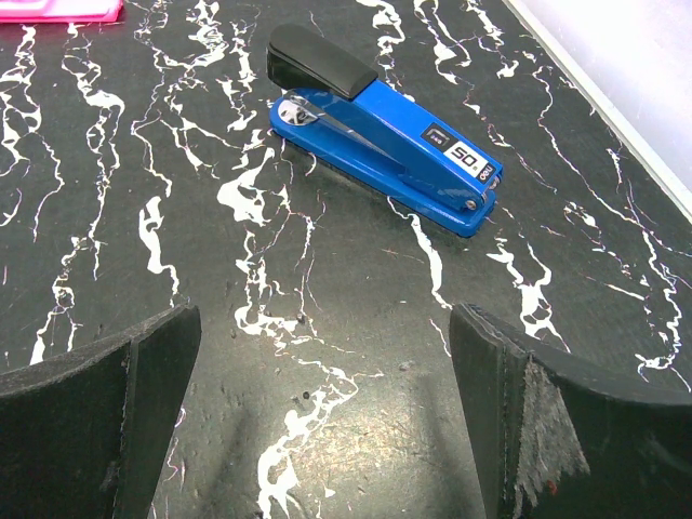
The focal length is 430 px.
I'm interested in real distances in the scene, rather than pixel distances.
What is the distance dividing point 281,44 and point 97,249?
0.487 feet

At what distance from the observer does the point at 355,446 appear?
17.8 centimetres

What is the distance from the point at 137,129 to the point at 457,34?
9.54 inches

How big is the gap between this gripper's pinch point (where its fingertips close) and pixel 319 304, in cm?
6.2

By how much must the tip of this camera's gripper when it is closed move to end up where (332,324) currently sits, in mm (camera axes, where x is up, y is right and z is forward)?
(-13, 1, 57)

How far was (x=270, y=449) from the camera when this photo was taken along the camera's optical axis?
178 mm

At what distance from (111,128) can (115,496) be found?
256mm

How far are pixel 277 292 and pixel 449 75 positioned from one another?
20.0 centimetres

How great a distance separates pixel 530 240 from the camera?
22.8 centimetres

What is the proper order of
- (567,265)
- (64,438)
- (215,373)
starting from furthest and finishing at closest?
(567,265) → (215,373) → (64,438)

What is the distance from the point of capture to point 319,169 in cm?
25.6

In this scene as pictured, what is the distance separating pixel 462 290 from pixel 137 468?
0.16 meters

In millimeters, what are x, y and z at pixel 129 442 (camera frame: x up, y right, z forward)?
(-41, -50, 97)

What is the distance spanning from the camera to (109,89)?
29.8cm

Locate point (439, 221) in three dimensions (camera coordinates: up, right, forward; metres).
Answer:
(0.023, 0.050, 0.231)

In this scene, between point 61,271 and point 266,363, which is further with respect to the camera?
point 61,271

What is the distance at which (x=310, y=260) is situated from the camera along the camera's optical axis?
0.735 feet

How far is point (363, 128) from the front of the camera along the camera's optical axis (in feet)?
0.73

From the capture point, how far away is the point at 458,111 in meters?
0.28

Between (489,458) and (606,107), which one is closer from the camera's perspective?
(489,458)

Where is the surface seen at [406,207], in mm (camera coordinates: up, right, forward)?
(32, 33, 241)

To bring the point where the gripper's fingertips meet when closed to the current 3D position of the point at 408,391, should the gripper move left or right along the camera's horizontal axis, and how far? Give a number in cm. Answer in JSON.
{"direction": "right", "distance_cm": 3.5}

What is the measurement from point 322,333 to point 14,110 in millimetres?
270

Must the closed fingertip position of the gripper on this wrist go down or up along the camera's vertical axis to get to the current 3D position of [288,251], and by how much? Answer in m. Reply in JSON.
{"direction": "up", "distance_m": 0.023}

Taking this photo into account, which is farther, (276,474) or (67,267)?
(67,267)

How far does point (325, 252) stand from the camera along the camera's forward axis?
22.6 cm

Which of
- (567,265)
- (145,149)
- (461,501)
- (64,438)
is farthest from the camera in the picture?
(145,149)
